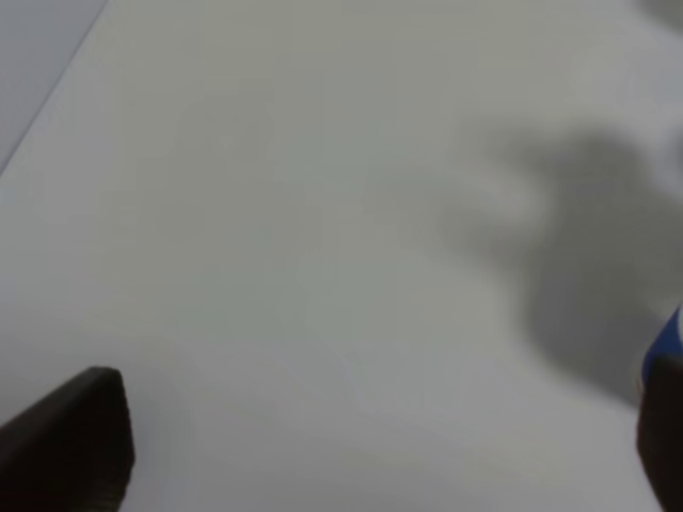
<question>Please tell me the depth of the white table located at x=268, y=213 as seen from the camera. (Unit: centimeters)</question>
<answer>43.3 cm</answer>
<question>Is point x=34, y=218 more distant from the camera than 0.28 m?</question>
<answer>yes</answer>
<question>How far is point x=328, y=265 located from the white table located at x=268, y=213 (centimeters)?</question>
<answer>5.8 cm</answer>
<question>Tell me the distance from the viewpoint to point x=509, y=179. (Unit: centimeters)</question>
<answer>46.3 cm</answer>
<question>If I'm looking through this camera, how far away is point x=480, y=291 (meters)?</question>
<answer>0.403 m</answer>
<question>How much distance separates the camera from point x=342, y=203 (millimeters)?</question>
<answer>442 mm</answer>
